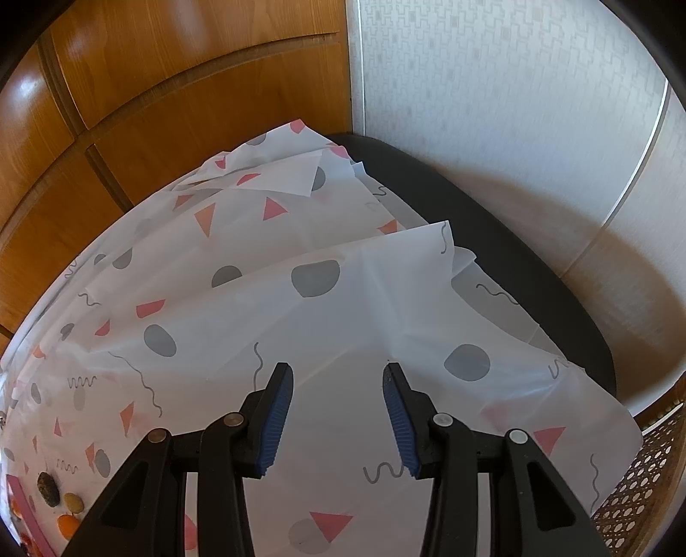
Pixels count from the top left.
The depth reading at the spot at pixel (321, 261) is 165 mm.
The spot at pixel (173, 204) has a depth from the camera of 285 mm.
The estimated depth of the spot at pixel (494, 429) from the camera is 149 mm.
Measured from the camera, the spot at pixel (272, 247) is 243 mm away.
